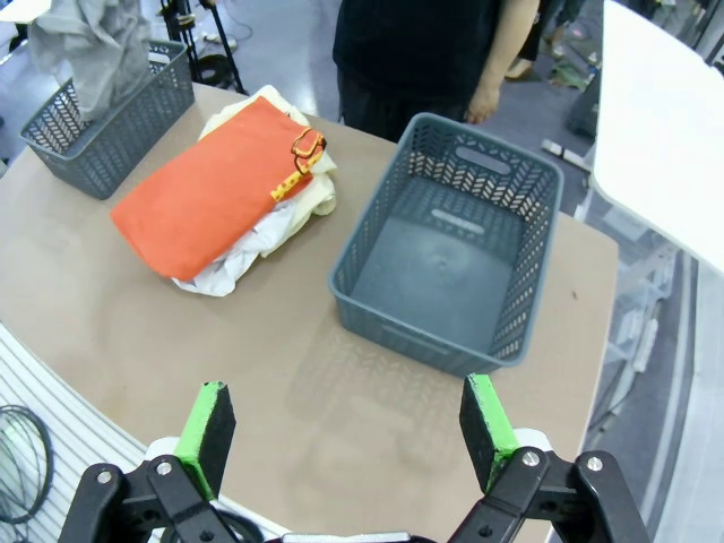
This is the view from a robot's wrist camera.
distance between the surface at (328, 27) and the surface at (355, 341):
2.448 m
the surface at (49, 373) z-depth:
0.603 m
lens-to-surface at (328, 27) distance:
2.279 m
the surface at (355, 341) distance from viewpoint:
0.528 m
